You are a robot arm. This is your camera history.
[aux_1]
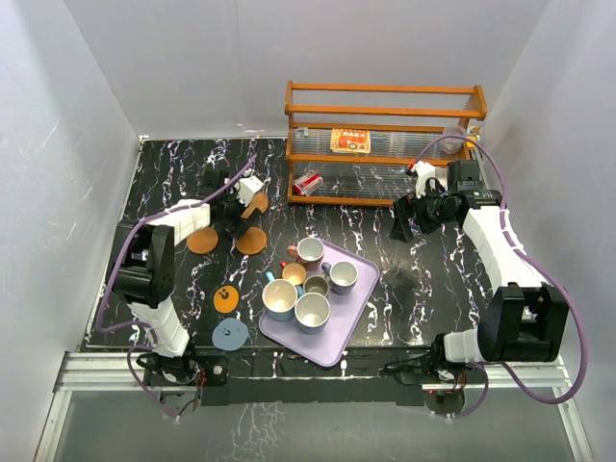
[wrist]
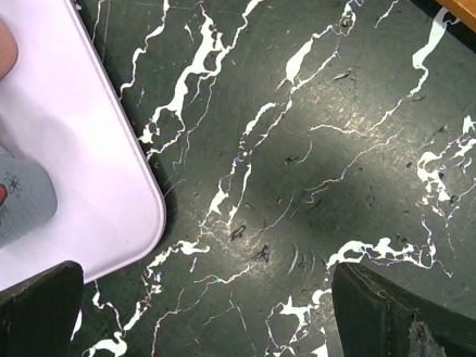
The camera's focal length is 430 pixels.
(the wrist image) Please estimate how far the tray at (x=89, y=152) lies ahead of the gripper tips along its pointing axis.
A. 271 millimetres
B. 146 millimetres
B. 146 millimetres
